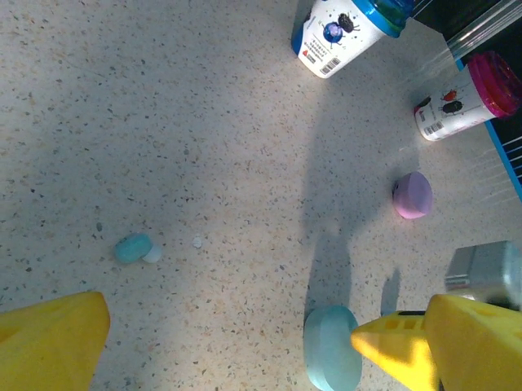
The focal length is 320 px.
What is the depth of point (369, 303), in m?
0.29
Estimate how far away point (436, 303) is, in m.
0.09
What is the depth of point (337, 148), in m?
0.35
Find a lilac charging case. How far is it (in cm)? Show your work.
Position in the image: (412, 191)
Edges: (403, 177), (422, 216)
Apparent size = √((422 - 403)² + (216 - 177)²) = 43 px
Actual size ≈ 4.9 cm
Depth = focal length · actual size / apparent size = 320 · 4.9 / 43 = 36.5 cm
